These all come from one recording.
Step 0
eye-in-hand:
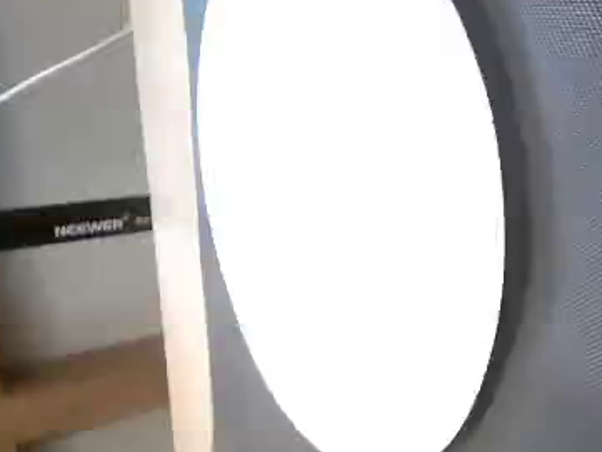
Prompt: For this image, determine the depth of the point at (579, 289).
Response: 0.127 meters

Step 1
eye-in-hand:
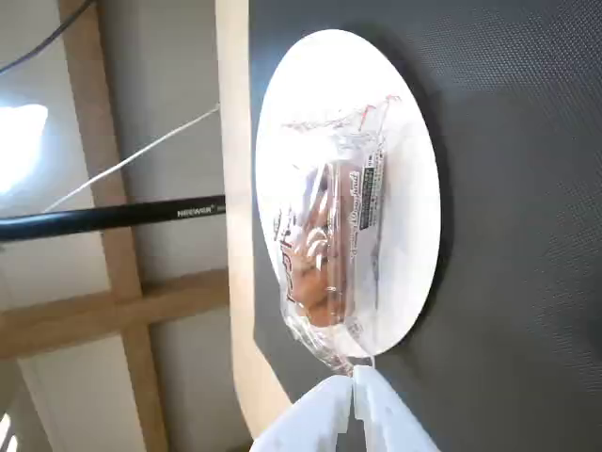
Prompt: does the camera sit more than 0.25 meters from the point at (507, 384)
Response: no

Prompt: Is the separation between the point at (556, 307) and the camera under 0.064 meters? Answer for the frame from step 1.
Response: no

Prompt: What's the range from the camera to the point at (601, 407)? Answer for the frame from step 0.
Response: 0.126 meters

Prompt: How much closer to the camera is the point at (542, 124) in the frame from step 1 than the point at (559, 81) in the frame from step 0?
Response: 0.026 meters

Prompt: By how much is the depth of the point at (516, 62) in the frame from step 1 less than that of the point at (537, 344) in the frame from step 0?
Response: 0.035 meters

